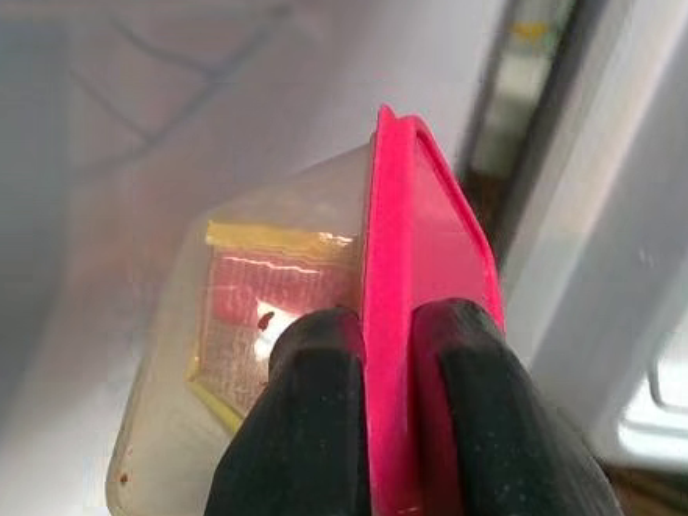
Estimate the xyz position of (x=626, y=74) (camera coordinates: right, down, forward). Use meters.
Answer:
(0.123, -0.080, 0.275)

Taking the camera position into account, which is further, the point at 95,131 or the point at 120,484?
the point at 95,131

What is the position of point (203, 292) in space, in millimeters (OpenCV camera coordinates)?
(-31, 8, 139)

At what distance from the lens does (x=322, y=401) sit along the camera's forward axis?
6.8cm

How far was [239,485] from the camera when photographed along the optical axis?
6.3 centimetres

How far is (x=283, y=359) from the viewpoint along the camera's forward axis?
80mm

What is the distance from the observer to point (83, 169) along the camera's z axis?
368 millimetres

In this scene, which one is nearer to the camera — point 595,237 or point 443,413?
point 443,413

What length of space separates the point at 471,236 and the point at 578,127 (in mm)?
158

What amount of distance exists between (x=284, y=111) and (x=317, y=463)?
0.29 meters

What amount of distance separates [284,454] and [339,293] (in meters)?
0.06

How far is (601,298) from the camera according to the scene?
0.31 metres

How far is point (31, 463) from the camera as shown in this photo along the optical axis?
10.73 inches

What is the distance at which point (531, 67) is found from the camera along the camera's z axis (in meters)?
0.29

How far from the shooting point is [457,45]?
29.3cm

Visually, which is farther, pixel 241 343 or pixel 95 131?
pixel 95 131

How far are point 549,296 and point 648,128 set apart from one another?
96 mm

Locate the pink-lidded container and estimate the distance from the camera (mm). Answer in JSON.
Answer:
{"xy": [389, 242], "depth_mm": 104}
